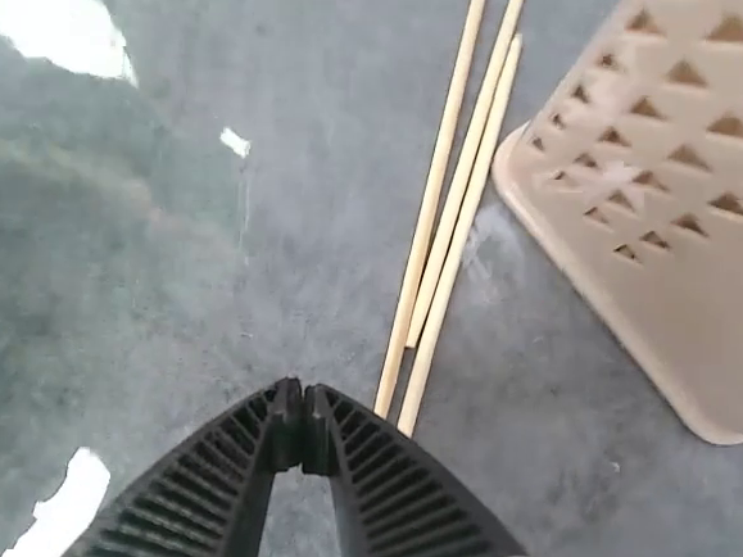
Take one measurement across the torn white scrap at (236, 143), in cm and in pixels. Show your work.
Physical size ≈ 1.2 cm
Edge pixels: (222, 134), (248, 151)
Apparent size = sqrt((248 - 222)^2 + (151 - 134)^2) = 31 px
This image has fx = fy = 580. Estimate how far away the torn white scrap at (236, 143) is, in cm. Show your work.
Depth = focal length * physical size / apparent size = 580 * 1.2 / 31 = 22.5 cm
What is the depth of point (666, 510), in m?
0.21
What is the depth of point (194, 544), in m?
0.08
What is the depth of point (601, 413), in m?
0.22
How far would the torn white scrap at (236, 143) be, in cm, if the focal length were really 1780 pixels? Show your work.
Depth = focal length * physical size / apparent size = 1780 * 1.2 / 31 = 68.9 cm
